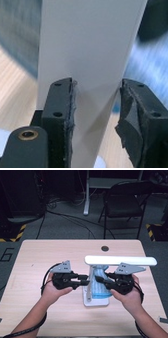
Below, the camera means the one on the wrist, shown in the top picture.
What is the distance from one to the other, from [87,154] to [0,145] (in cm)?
20.0

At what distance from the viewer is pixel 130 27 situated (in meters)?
0.090

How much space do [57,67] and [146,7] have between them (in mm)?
47

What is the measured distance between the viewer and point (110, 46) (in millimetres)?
95

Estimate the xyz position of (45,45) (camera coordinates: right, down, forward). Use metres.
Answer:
(-0.016, -0.016, 0.098)

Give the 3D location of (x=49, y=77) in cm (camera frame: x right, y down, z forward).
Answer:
(-1.6, -0.3, 10.8)

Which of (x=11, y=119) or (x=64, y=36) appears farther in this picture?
(x=11, y=119)

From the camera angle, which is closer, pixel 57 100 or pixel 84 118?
pixel 57 100

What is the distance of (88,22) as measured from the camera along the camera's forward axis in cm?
9.1

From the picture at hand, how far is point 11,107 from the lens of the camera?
1.163ft

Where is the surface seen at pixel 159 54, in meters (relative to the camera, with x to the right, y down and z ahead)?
(0.040, -0.016, 0.126)

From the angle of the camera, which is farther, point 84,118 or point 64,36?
point 84,118

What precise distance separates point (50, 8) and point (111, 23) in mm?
24

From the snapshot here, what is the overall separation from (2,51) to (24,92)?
0.126 meters

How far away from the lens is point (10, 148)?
0.208 ft

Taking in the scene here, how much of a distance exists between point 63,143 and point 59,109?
1.1 cm

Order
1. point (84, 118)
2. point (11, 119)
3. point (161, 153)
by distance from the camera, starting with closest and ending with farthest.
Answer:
point (161, 153) < point (84, 118) < point (11, 119)

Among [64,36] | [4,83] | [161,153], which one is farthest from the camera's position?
[4,83]

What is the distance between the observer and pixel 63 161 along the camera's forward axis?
7.6 cm

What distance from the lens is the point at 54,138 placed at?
74 mm

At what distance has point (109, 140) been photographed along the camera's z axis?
336 mm

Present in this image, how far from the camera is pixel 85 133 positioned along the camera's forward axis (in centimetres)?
12.6
